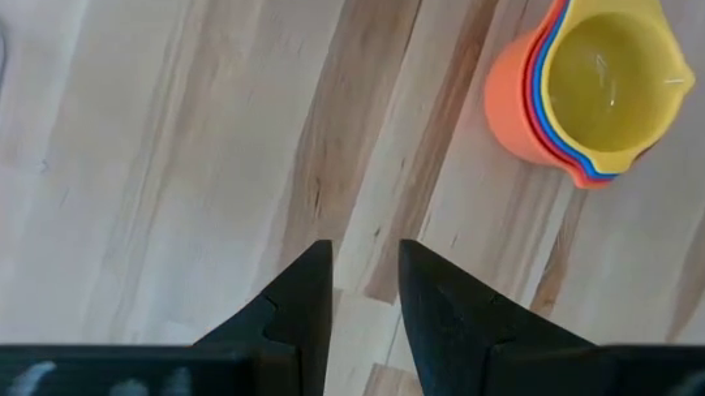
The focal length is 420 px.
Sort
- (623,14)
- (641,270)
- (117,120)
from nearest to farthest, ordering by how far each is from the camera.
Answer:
(623,14) → (117,120) → (641,270)

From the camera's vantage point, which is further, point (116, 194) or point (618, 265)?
point (618, 265)

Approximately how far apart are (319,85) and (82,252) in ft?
0.559

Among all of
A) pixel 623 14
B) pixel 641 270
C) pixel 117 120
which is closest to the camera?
pixel 623 14

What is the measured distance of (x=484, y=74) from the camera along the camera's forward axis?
0.261 metres

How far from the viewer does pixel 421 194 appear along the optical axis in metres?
0.264

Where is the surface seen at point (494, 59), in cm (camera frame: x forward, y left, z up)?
(26.0, -8.7, 8.5)

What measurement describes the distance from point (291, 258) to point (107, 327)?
11.8 centimetres

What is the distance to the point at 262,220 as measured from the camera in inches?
9.93

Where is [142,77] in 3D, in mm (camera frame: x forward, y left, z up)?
(233, 120, 69)

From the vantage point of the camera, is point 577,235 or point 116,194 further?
point 577,235

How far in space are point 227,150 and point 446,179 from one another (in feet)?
0.440

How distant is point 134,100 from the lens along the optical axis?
0.233 meters

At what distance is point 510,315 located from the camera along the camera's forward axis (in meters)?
0.069

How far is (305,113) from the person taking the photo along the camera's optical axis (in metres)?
0.248

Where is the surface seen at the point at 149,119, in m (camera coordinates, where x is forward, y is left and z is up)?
(0.236, 0.117, 0.045)

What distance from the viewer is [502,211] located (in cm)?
27.3

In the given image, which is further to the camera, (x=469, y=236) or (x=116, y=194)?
(x=469, y=236)

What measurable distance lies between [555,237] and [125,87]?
0.918 ft

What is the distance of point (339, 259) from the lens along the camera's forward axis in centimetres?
26.2

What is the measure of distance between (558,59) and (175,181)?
0.754ft

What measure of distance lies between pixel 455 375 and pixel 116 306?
23.8 centimetres

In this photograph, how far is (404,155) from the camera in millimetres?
260
